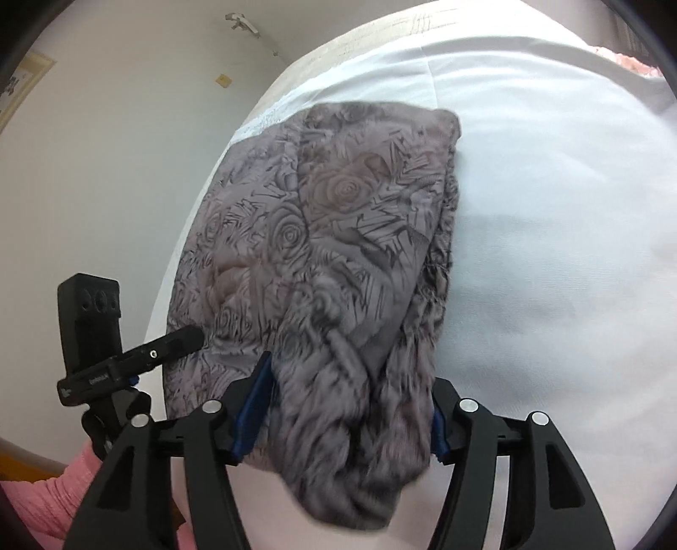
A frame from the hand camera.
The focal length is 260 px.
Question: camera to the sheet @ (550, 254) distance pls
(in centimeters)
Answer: ~10.7 centimeters

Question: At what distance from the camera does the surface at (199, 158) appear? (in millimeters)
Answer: ~1214 millimeters

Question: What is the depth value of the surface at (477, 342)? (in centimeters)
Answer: ~11.8 centimeters

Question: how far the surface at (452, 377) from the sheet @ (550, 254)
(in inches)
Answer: ~3.4 inches

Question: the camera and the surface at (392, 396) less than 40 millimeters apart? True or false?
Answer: false

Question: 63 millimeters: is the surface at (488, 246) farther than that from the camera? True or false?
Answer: true

